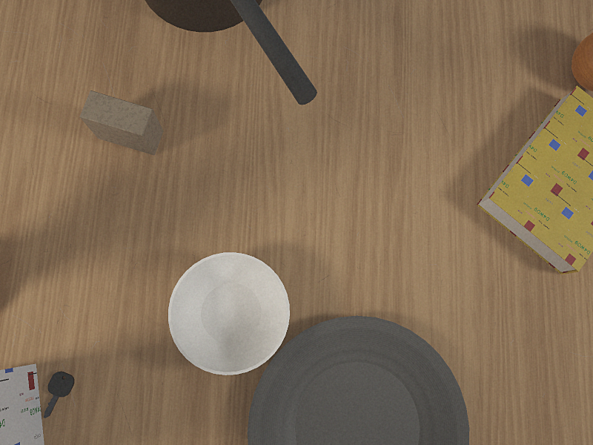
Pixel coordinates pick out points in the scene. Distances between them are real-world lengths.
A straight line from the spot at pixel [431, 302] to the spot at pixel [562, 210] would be 184 mm long.
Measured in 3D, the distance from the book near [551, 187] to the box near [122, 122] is 484 mm.
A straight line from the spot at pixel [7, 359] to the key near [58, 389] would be 64 mm long.
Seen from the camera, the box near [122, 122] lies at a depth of 522 mm.
